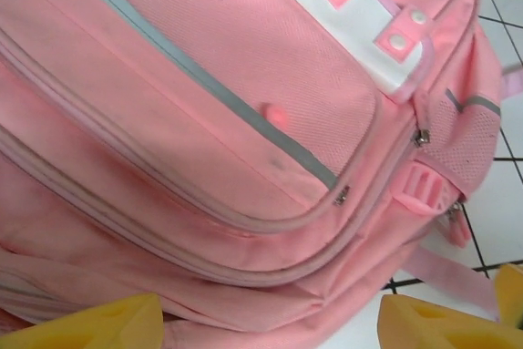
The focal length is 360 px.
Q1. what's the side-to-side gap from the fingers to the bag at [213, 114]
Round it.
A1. Left by 0.03 m

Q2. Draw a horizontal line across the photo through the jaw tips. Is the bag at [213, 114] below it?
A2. No

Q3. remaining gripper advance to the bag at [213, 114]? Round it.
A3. Roughly 0.10 m

